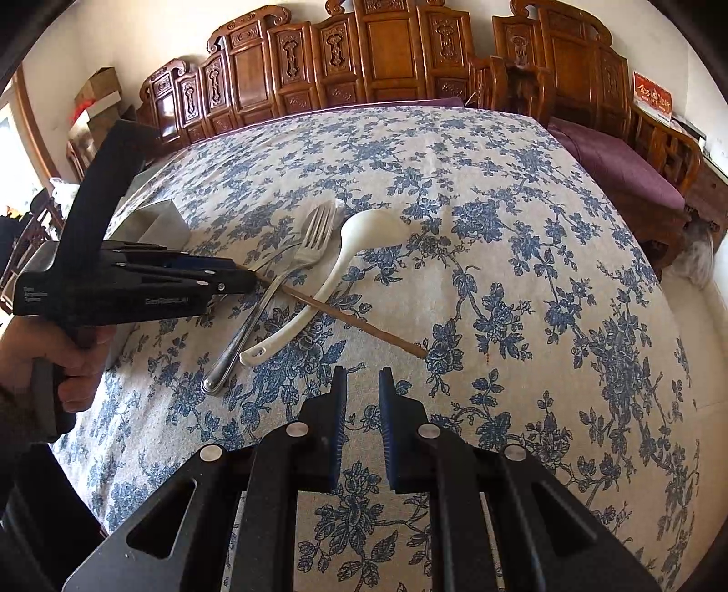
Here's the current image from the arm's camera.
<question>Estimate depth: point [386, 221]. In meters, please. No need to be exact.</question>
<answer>about 0.21 meters</answer>
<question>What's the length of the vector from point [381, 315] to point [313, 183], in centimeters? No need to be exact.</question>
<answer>about 21 centimeters</answer>
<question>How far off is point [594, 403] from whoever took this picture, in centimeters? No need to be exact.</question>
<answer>about 12 centimeters</answer>
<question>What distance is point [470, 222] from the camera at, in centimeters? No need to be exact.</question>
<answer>about 23 centimeters</answer>
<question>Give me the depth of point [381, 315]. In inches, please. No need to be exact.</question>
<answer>about 7 inches</answer>
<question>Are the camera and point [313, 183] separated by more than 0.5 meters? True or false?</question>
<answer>false</answer>
